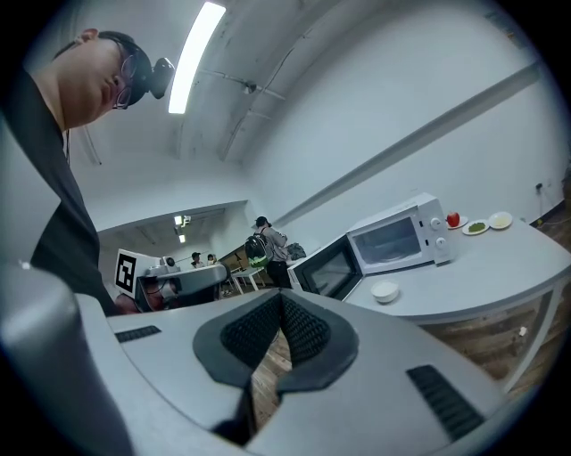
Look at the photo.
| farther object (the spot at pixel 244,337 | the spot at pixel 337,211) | The spot at pixel 337,211 |
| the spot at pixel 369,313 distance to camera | 6 centimetres |
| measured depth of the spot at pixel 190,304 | 16 centimetres |
